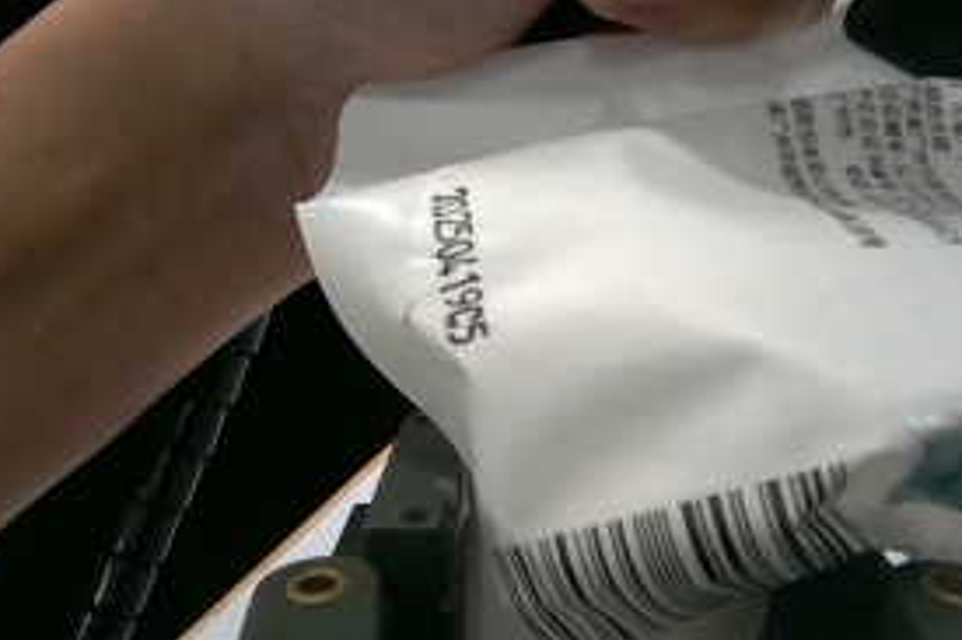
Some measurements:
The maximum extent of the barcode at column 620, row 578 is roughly 1.3 in.
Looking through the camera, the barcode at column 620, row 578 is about 2.9 in away.
